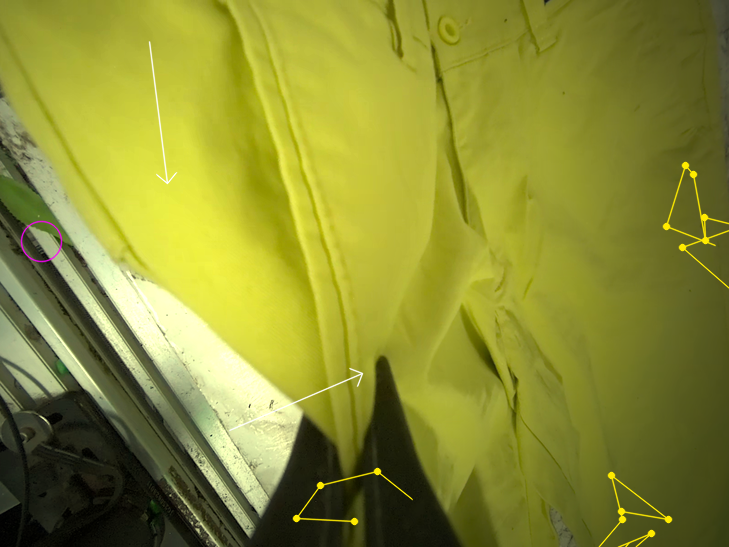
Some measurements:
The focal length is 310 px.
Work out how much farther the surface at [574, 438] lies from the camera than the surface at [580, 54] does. about 2.7 inches
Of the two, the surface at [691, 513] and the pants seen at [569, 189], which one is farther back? the surface at [691, 513]
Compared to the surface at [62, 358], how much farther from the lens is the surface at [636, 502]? about 4.3 inches
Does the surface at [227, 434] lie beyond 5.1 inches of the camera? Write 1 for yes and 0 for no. 1
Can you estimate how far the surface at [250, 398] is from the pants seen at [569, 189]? about 10.0 inches
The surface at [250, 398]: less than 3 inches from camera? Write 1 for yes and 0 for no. 0
